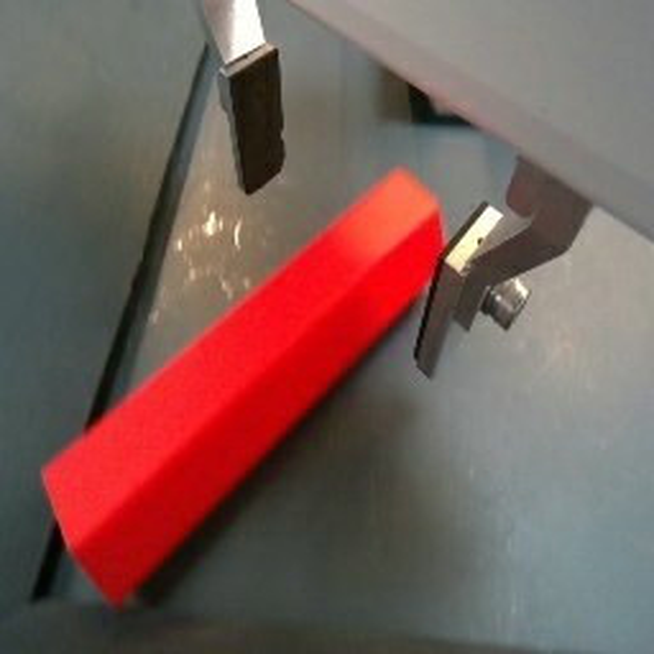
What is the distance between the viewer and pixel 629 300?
18.2cm

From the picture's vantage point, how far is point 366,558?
0.444ft

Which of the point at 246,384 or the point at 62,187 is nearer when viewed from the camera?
the point at 246,384

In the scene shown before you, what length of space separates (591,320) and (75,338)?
21.7 centimetres

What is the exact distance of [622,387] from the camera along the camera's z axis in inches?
6.40

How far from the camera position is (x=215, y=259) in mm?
195

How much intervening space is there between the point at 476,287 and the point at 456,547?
0.070 metres

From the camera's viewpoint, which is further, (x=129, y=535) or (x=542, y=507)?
(x=542, y=507)

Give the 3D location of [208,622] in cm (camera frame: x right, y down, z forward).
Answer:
(-3.5, 7.0, 12.4)

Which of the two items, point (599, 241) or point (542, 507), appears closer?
point (542, 507)

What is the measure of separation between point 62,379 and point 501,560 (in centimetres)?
16.3

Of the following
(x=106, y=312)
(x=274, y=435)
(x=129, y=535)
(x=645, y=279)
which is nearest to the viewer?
(x=129, y=535)

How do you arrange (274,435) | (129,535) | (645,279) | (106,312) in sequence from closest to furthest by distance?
1. (129,535)
2. (274,435)
3. (106,312)
4. (645,279)

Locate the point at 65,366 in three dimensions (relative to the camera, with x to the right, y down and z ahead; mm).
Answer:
(-95, 11, 147)

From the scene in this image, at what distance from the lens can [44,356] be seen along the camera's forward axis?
0.468 ft

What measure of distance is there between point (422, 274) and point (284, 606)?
10.5 centimetres

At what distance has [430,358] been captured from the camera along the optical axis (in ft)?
0.453

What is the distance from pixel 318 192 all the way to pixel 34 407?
14.6 cm

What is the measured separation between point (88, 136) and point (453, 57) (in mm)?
173

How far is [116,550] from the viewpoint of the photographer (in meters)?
0.111

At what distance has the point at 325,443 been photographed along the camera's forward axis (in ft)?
0.504

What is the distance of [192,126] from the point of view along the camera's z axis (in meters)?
0.241

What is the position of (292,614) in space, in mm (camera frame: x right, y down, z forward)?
(-9, 70, 128)
